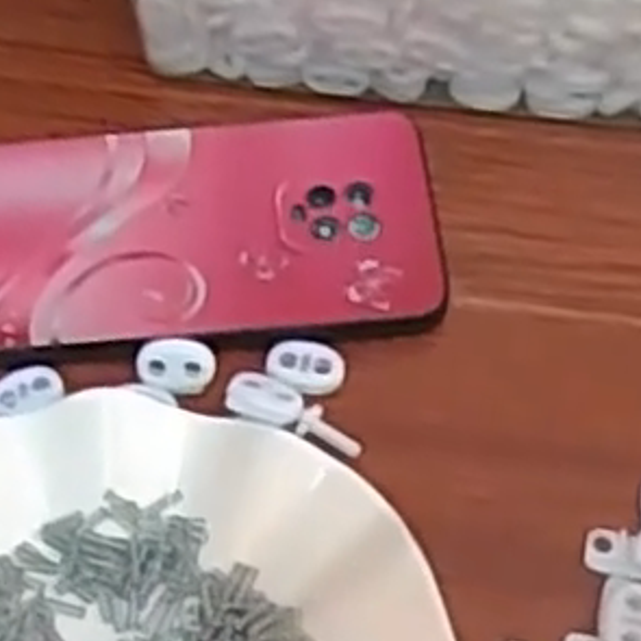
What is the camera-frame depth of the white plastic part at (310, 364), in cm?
41.1
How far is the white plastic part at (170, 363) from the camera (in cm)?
41.0
